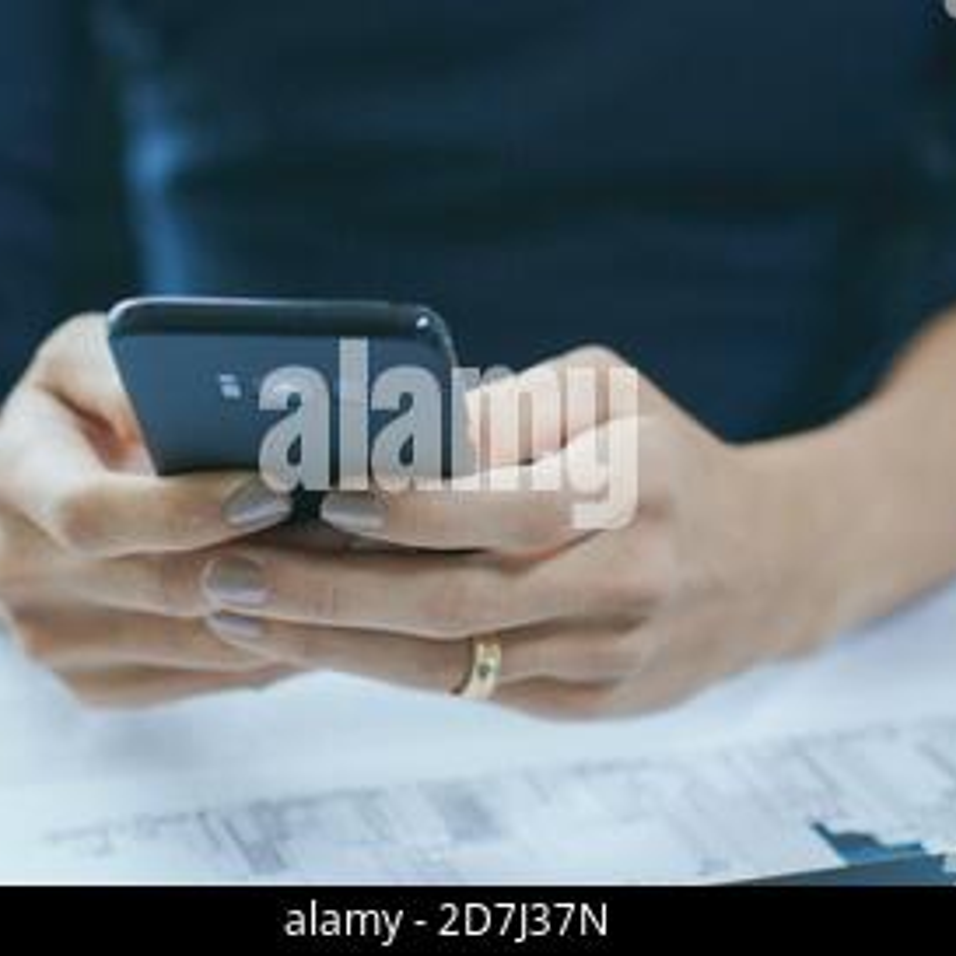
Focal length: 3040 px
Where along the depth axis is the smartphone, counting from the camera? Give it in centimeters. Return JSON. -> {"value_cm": 61.6}
